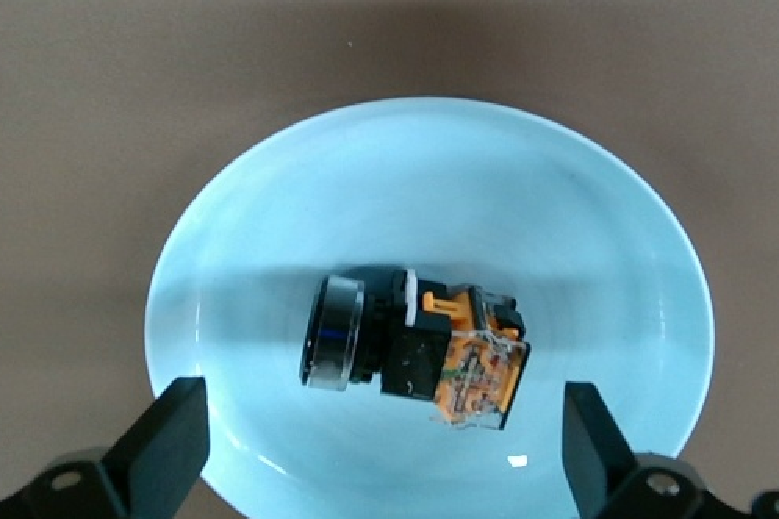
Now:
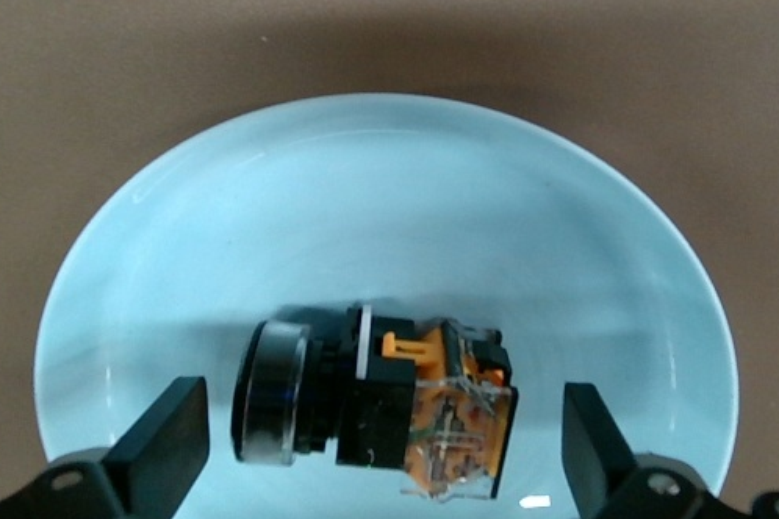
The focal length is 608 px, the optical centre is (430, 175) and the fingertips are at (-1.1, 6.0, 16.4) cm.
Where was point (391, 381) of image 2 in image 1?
[432, 329]
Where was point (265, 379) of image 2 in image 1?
[331, 321]
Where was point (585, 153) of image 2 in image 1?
[599, 149]
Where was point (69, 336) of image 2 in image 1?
[173, 281]
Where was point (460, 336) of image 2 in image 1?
[483, 300]
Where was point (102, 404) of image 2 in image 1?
[191, 338]
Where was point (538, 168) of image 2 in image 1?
[558, 158]
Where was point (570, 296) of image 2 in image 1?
[579, 266]
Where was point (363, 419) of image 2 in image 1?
[407, 358]
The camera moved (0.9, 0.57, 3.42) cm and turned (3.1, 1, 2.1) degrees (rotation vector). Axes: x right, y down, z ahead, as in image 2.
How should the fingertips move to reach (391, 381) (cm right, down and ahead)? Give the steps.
Same point in image 1: (432, 329)
Lens distortion: small
With the camera's turn undone = (432, 329) rotated by (-3.1, -1, -2.1) degrees = (428, 365)
Shift in x = 428 - 391 = 37 px
Pixels from centre = 428 - 430 = -2 px
Depth = (focal length * move right - pixels from centre * move ahead) / shift = (608 * 0.9 - (-2) * 3.42) / 37 = (547.2 - (-6.84)) / 37 = 554.04 / 37 = 15.0 cm
Right of the camera = (x - centre x) * depth / focal length = (391 - 430) * 15.0 / 608 = -1.0 cm
Down from the camera = (y - centre y) * depth / focal length = (381 - 175) * 15.0 / 608 = 5.1 cm
Offset = (right, down, depth) - fingertips = (-1.0, 5.1, 15.0) - (-1.1, 6.0, 16.4) = (0.1, -0.9, -1.4) cm
Is that point where the fingertips would close? maybe
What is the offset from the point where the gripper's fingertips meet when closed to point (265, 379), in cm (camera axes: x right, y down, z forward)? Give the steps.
Same point in image 1: (331, 321)
Lens distortion: small
With the camera's turn undone = (331, 321) rotated by (-3.1, -1, -2.1) degrees = (325, 361)
Shift in x = 325 - 265 = 60 px
Pixels from centre = 325 - 430 = -105 px
Depth = (focal length * move right - pixels from centre * move ahead) / shift = (608 * 0.9 - (-105) * 3.42) / 60 = (547.2 - (-359.1)) / 60 = 906.3 / 60 = 15.1 cm
Right of the camera = (x - centre x) * depth / focal length = (265 - 430) * 15.1 / 608 = -4.1 cm
Down from the camera = (y - centre y) * depth / focal length = (379 - 175) * 15.1 / 608 = 5.1 cm
Offset = (right, down, depth) - fingertips = (-4.1, 5.1, 15.1) - (-1.1, 6.0, 16.4) = (-3.0, -0.9, -1.3) cm
Is that point where the fingertips would close? maybe
